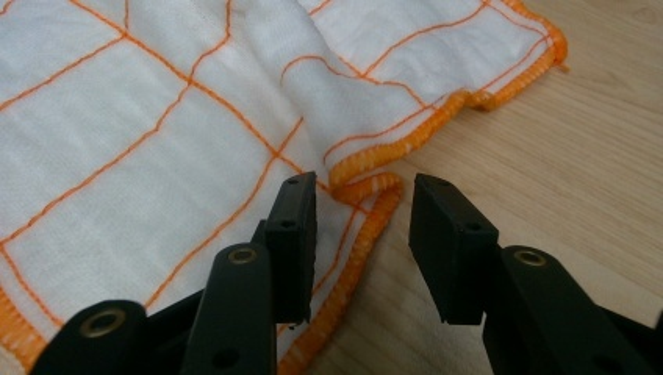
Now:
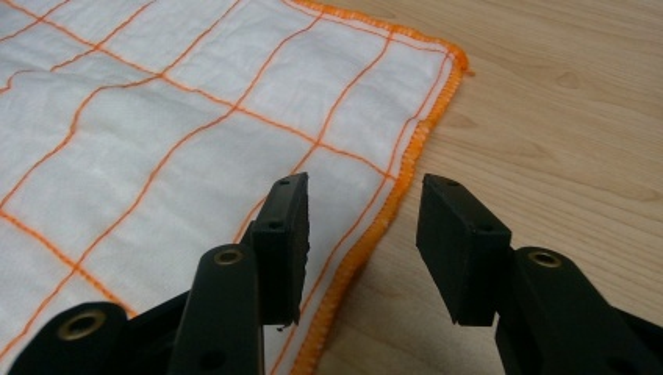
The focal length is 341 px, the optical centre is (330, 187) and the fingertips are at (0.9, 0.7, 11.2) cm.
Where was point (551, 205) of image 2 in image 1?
[623, 129]
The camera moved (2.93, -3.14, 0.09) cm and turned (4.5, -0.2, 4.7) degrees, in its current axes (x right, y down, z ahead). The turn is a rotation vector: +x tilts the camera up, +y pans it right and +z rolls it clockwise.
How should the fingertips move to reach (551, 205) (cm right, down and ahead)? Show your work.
In image 1: (623, 129)
Lens distortion: small
Corrected for the turn = (623, 129) rotated by (-4.5, 0.2, -4.7) degrees = (617, 133)
Disparity in y = 133 - 205 = -72 px
Pixels from centre = 133 - 187 = -54 px
Depth = (focal length · move down - pixels from centre · move ahead) / disparity = (341 · (-3.14) - (-54) · 0.09) / (-72) = (-1070.74 - (-4.86)) / (-72) = -1065.88 / (-72) = 14.8 cm
Right of the camera = (x - centre x) · depth / focal length = (551 - 330) · 14.8 / 341 = 9.6 cm
Down from the camera = (y - centre y) · depth / focal length = (205 - 187) · 14.8 / 341 = 0.8 cm
From the fingertips = (right, down, depth) - fingertips = (9.6, 0.8, 14.8) - (0.9, 0.7, 11.2) = (8.7, 0.1, 3.6) cm
Between the fingers? no
